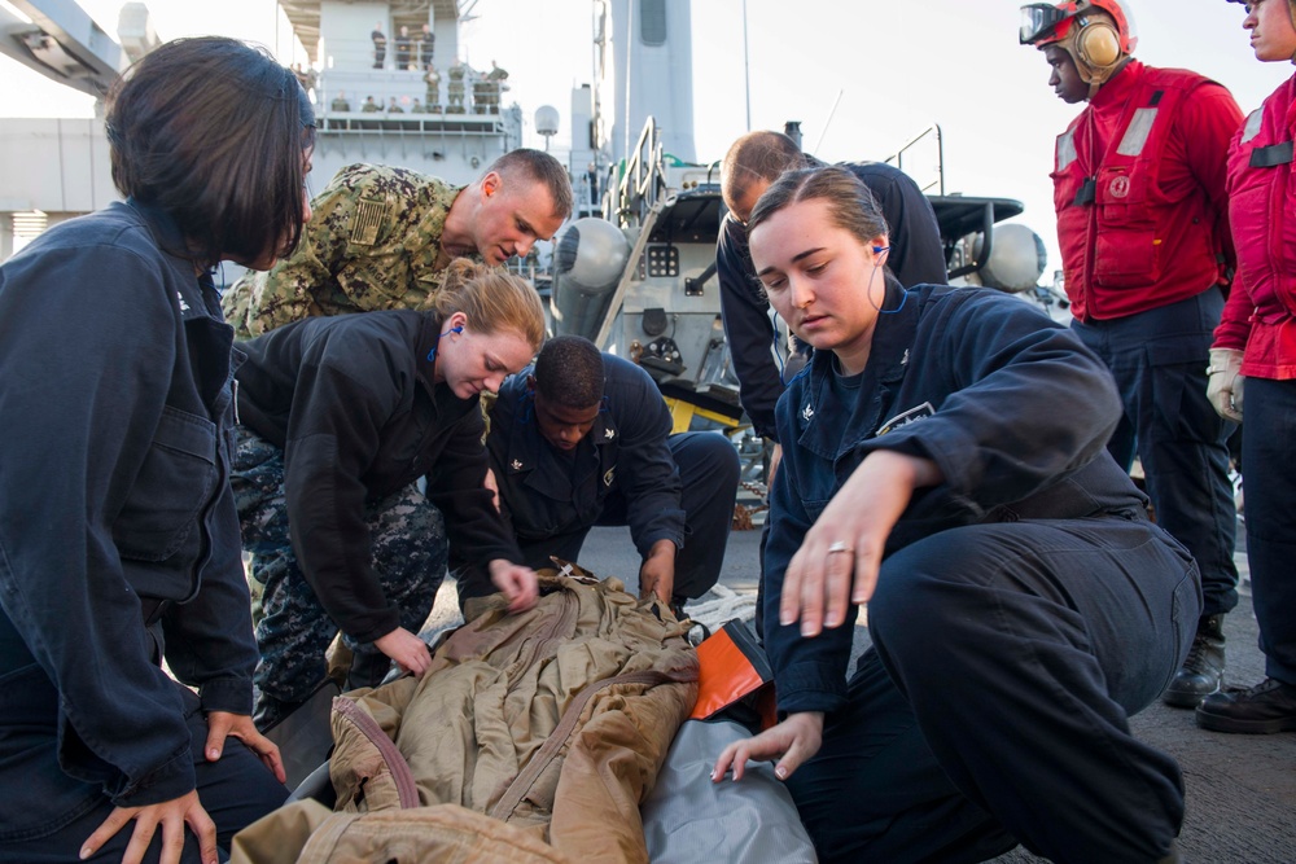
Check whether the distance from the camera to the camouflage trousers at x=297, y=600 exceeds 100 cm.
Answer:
yep
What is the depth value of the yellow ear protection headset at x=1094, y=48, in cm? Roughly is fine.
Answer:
About 265 cm from the camera.
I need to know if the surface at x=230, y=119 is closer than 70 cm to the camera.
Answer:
nope
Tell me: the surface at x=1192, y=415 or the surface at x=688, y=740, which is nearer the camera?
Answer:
The surface at x=688, y=740, by the look of it.
